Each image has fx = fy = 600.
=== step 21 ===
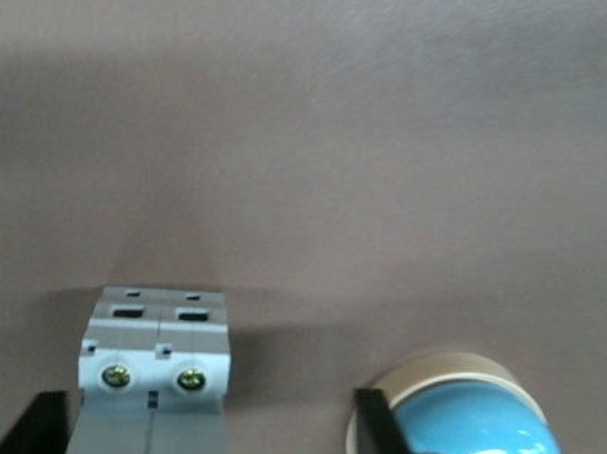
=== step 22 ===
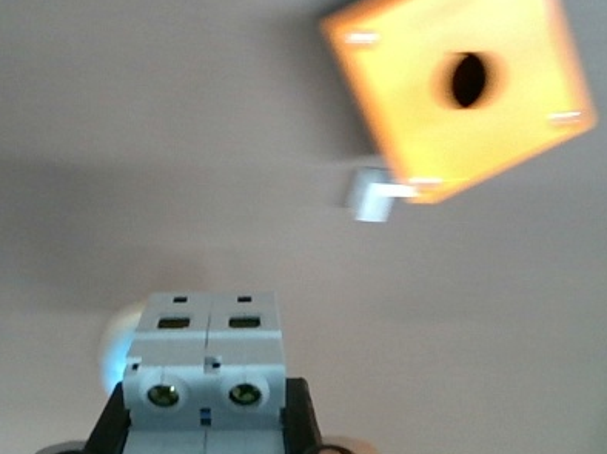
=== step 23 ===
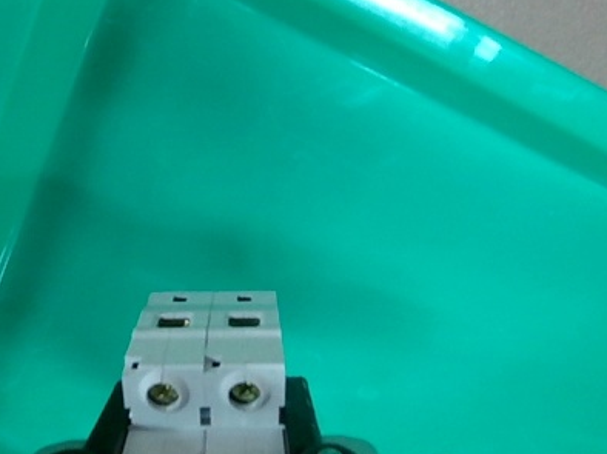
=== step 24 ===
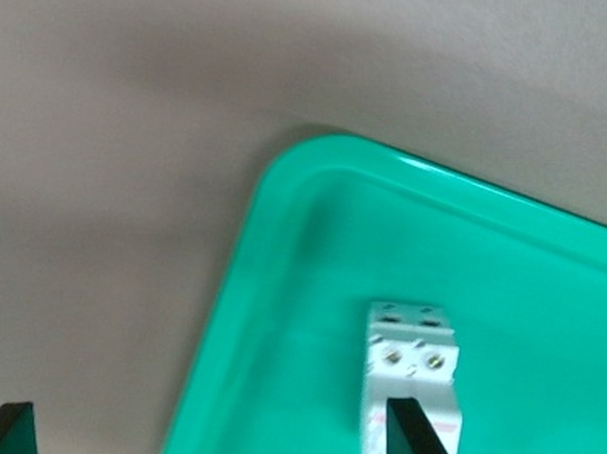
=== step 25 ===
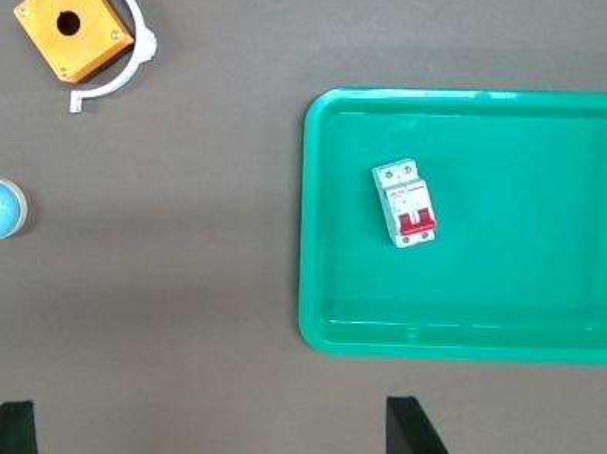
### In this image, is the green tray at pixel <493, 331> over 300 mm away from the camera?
yes

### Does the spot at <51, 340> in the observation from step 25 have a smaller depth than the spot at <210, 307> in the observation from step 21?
no

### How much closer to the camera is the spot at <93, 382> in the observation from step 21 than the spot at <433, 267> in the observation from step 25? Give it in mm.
479 mm

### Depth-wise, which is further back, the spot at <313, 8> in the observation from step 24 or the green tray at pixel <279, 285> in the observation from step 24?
the green tray at pixel <279, 285> in the observation from step 24

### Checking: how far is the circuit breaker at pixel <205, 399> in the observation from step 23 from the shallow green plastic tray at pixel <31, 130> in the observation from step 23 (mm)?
100 mm

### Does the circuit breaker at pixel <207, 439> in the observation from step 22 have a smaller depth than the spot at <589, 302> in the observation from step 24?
yes

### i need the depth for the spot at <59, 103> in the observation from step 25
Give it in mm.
570 mm

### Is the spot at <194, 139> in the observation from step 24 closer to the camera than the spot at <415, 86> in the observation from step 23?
no

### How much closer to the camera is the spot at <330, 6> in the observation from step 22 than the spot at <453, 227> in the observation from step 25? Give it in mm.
348 mm

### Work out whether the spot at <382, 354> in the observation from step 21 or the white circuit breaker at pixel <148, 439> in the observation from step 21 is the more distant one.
the spot at <382, 354> in the observation from step 21

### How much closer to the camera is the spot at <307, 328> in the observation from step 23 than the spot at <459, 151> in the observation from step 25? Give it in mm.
378 mm

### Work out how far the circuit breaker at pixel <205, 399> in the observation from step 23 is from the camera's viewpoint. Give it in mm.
130 mm

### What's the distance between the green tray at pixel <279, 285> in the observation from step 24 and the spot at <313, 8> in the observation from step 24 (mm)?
134 mm

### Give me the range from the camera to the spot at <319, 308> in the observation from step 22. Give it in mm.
332 mm

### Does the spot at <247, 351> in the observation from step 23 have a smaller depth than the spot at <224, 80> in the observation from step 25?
yes

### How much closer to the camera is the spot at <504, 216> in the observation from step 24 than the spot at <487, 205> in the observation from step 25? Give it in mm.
349 mm

